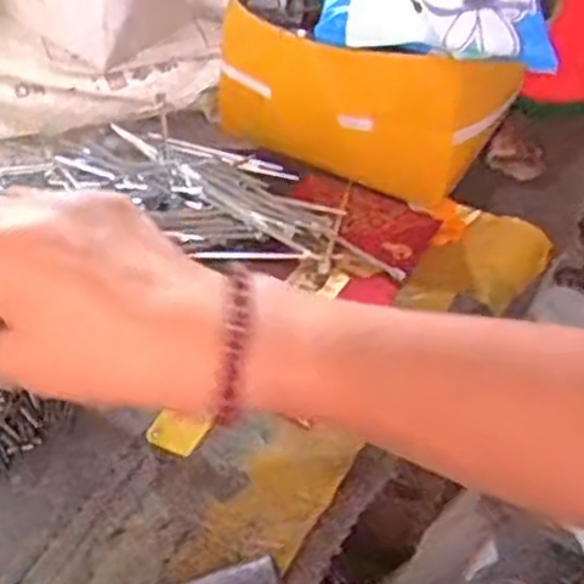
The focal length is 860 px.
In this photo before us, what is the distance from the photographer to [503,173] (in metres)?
0.546

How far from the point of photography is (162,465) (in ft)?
1.269

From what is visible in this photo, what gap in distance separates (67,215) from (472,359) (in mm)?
162

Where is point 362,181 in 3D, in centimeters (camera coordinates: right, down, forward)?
(4.2, -6.7, 53.6)

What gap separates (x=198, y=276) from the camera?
0.321 metres

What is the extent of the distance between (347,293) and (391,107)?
11.0cm

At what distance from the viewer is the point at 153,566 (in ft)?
1.154

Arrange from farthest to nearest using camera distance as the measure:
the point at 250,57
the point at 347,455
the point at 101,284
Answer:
the point at 250,57 > the point at 347,455 > the point at 101,284

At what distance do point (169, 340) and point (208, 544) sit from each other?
0.347 ft

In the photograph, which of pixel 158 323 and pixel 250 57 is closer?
pixel 158 323

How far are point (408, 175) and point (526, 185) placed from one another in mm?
81

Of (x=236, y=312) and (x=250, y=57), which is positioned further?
(x=250, y=57)

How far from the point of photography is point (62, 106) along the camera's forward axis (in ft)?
1.807

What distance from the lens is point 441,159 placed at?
1.640 feet

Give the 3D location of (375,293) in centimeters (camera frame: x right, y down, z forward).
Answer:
(4.4, 0.1, 47.2)

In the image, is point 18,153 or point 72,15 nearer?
point 18,153

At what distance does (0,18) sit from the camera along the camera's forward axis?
0.618 metres

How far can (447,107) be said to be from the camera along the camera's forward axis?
1.562 feet

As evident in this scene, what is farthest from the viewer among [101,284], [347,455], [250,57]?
[250,57]

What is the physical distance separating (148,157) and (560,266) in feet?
3.034

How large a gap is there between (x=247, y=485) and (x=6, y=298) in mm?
144

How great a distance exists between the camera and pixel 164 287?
12.17 inches

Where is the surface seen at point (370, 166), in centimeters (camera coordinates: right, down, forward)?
(4.6, -7.5, 52.6)
